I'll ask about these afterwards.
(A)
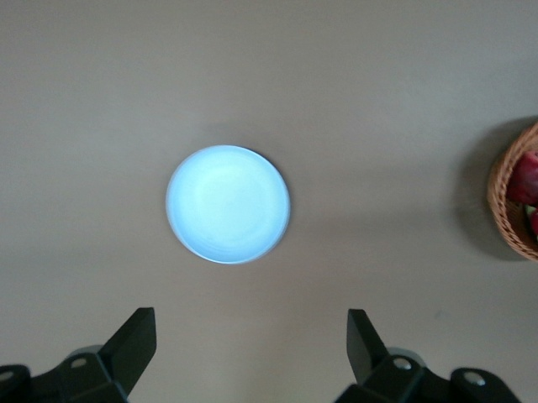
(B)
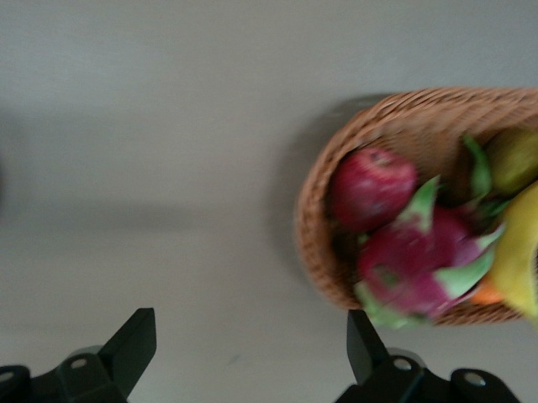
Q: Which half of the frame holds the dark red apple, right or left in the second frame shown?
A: right
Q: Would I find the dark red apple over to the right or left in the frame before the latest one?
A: right
